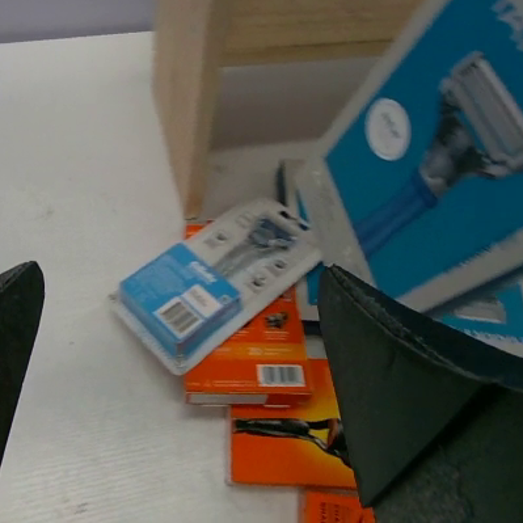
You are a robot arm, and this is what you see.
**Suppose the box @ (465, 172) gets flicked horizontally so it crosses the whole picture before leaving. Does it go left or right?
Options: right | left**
left

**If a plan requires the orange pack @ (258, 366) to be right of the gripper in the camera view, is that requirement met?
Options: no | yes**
yes

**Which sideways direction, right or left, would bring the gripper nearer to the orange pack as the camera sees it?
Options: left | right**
right

